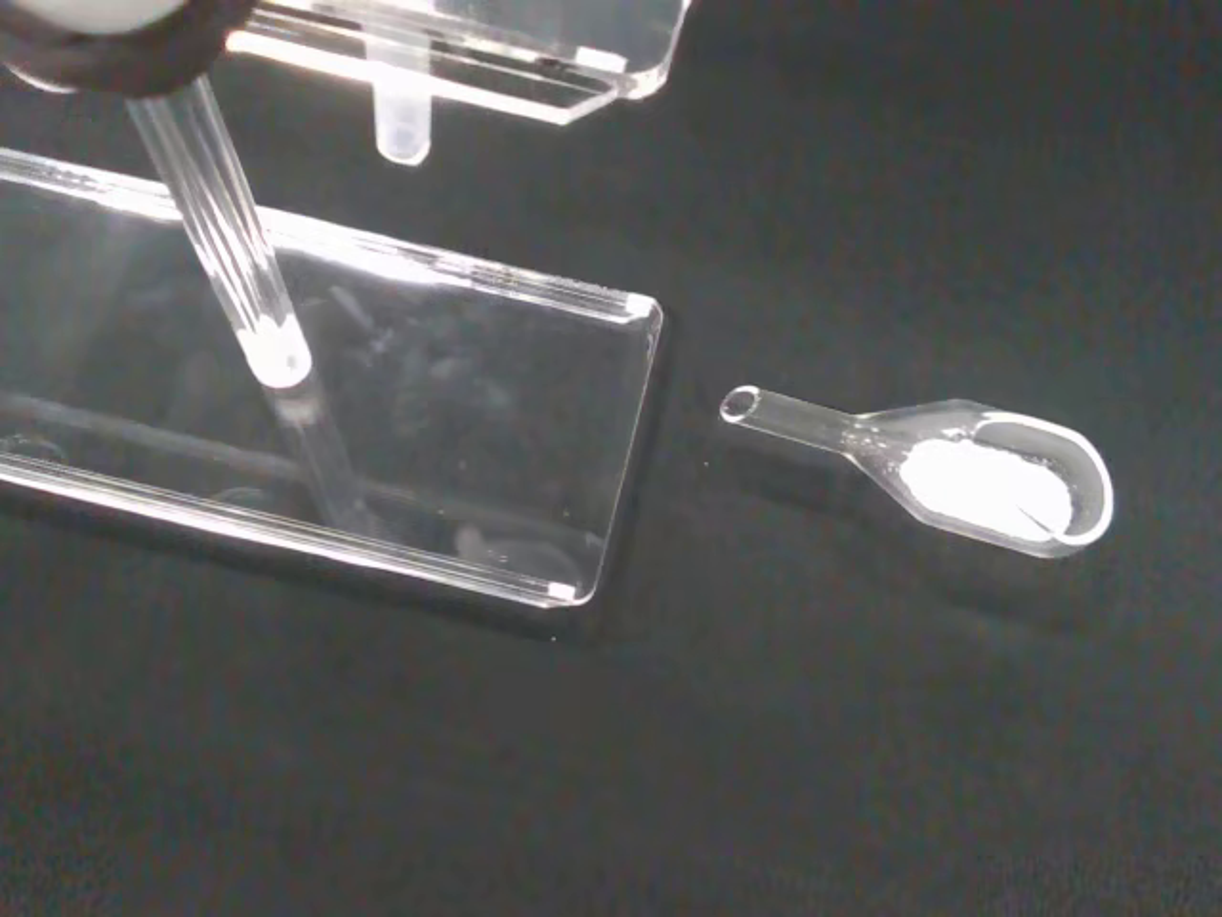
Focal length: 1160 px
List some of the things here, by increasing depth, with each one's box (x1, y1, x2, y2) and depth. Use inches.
clear glass tube: [128, 76, 313, 388]; 9.2 in
white powder: [237, 315, 313, 390]; 12.3 in
white powder: [899, 439, 1073, 543]; 12.7 in
glass weighing funnel: [720, 386, 1113, 558]; 12.7 in

